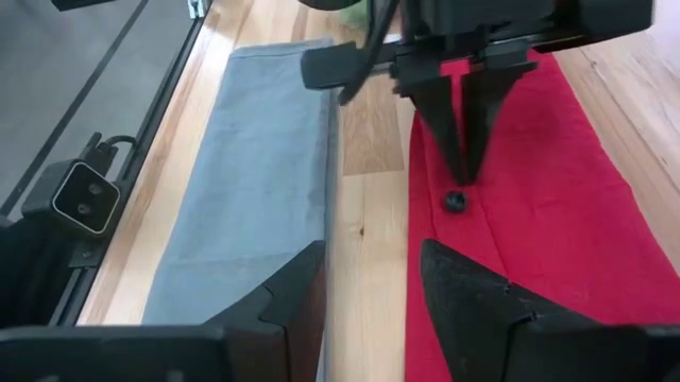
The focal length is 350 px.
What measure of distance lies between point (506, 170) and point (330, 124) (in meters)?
0.141

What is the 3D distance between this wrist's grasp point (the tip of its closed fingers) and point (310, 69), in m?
0.117

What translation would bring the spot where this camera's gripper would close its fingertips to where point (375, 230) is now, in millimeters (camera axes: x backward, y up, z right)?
(-123, -7, 12)

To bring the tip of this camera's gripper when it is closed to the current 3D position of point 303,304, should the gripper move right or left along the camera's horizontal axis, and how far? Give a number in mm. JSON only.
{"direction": "left", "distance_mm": 18}

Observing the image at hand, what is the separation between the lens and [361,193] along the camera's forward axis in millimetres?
251

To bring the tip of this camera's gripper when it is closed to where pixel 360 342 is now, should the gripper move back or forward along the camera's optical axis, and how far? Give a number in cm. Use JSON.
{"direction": "forward", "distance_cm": 8.3}

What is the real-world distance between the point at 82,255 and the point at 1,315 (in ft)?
1.256

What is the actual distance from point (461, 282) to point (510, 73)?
0.160 metres

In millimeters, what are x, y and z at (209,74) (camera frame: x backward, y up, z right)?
(-373, 129, -143)

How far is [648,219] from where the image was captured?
204 mm

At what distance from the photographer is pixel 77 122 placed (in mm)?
1804

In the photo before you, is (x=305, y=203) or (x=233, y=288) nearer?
(x=233, y=288)

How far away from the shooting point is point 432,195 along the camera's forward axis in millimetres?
231

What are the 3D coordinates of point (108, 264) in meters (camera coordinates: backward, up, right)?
(-0.253, -0.053, -0.172)

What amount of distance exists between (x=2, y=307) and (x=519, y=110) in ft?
2.277

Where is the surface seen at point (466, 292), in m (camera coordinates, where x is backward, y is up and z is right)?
(-0.074, -0.021, 0.027)

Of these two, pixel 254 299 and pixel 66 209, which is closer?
pixel 254 299

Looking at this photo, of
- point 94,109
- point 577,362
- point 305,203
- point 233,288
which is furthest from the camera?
point 94,109

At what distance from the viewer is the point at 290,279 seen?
0.076 m

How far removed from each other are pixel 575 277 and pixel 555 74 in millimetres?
171

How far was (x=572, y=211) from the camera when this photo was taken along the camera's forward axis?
0.680 feet

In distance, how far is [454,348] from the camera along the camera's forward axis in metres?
0.081

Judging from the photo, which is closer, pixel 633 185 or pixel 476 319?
pixel 476 319

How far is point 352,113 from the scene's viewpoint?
11.84 inches

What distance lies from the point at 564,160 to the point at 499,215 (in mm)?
63

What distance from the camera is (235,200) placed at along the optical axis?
0.258 metres

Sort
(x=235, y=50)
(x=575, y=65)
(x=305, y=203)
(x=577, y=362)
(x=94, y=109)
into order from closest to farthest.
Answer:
(x=577, y=362)
(x=305, y=203)
(x=575, y=65)
(x=235, y=50)
(x=94, y=109)
